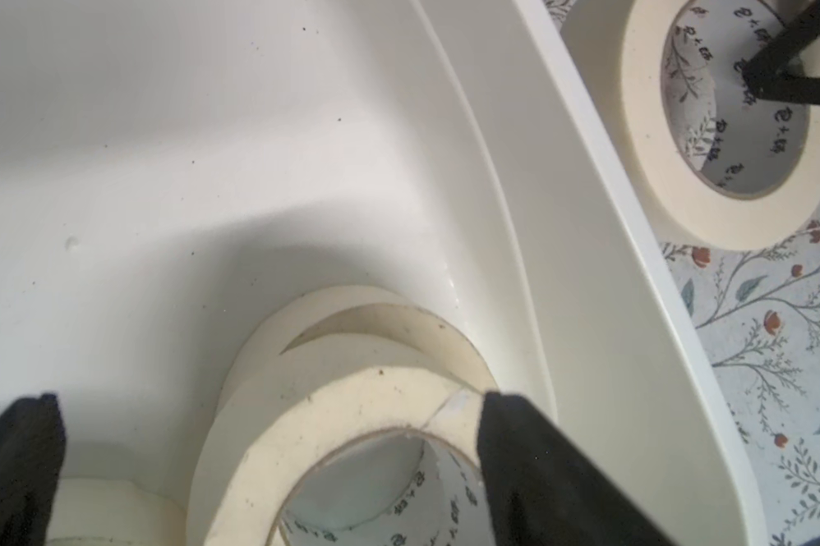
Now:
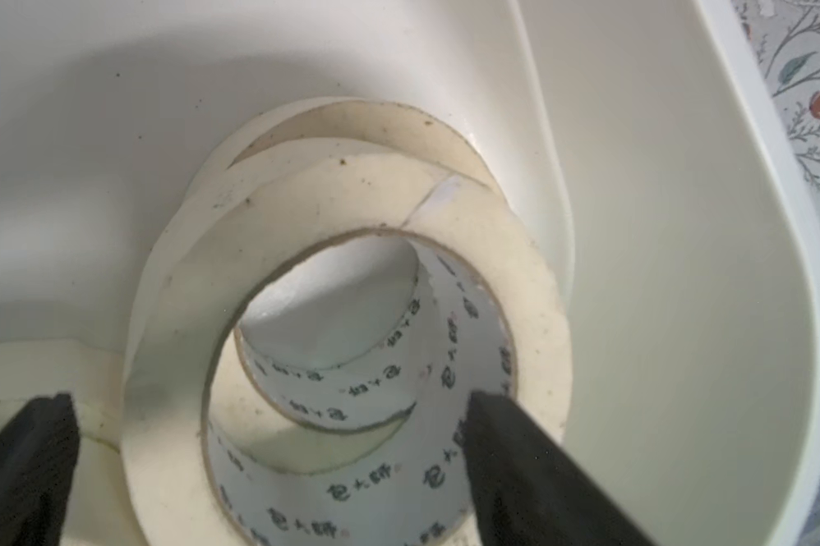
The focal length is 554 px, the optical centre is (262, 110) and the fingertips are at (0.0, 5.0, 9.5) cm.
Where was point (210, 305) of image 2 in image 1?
[274, 482]
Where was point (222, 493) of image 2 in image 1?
out of view
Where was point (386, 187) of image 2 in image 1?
[412, 395]
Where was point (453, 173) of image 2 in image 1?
[464, 386]
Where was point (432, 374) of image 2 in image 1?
out of view
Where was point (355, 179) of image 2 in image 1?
[389, 386]
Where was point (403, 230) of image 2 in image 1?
[423, 431]
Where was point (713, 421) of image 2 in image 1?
out of view
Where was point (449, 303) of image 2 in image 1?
[452, 487]
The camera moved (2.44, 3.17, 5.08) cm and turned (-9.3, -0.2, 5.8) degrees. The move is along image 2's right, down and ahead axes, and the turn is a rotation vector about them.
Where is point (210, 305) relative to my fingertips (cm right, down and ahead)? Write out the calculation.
In image 1: (274, 482)
Lens distortion: small
Without the rotation = (274, 482) rotated by (9.3, 0.2, -5.8) degrees = (305, 361)
Shift in x = 305 - 210 = 95 px
Pixels from centre = 305 - 262 = 43 px
Depth = (focal length * move right - pixels from centre * move ahead) / shift = (554 * 2.44 - 43 * 5.08) / 95 = (1351.76 - 218.44) / 95 = 1133.32 / 95 = 11.9 cm
Right of the camera ≈ -1.1 cm
Down from the camera ≈ 3.9 cm
Offset = (right, down, depth) - fingertips = (-1.1, 3.9, 11.9) - (0.0, 5.0, 9.5) = (-1.1, -1.1, 2.4) cm
Between the fingers? no
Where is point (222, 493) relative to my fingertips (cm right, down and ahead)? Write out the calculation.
In image 1: out of view, so can't triangulate
Depth ≈ 13.2 cm
Right of the camera ≈ -1.0 cm
Down from the camera ≈ 8.6 cm
Offset = (right, down, depth) - fingertips = (-1.0, 8.6, 13.2) - (0.0, 5.0, 9.5) = (-1.0, 3.6, 3.7) cm
Between the fingers? no
